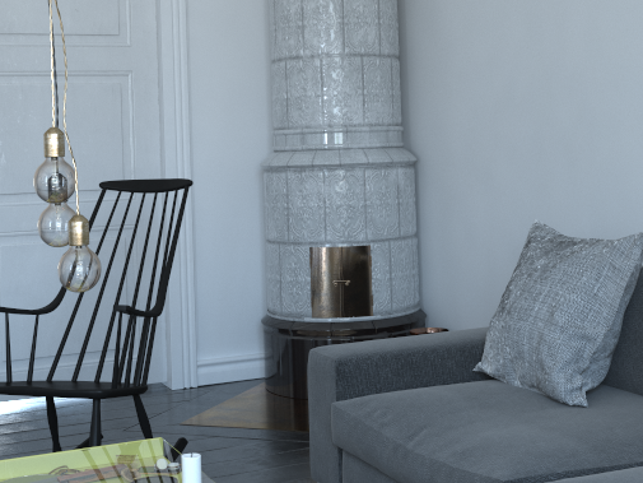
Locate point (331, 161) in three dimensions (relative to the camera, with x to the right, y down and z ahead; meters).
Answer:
(0.04, -0.35, 4.89)

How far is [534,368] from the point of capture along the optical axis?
3.15 metres

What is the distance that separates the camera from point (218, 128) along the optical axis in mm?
5376

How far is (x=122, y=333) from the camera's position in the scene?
17.5 feet

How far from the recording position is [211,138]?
211 inches

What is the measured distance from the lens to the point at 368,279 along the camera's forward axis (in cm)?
497

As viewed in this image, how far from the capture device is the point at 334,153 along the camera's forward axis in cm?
493

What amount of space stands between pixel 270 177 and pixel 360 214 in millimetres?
471

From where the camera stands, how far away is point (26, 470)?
8.75 metres

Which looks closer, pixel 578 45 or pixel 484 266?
pixel 578 45

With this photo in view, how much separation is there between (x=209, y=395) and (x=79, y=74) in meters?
1.58

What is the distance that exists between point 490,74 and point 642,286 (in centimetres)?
161

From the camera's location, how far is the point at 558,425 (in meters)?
2.84

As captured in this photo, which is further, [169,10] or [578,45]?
[169,10]

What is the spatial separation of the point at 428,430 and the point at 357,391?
1.46 feet

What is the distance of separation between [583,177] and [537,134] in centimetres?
33

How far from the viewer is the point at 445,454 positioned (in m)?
2.76

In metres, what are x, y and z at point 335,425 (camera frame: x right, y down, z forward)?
(0.04, 0.52, 3.26)

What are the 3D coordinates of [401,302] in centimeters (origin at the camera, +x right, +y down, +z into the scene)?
(36, 27, 507)

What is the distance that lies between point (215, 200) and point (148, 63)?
0.73m

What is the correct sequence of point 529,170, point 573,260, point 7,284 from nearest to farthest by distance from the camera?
point 573,260
point 529,170
point 7,284

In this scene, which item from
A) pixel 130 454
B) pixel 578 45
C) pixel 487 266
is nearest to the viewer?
pixel 578 45

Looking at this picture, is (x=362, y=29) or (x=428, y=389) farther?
(x=362, y=29)
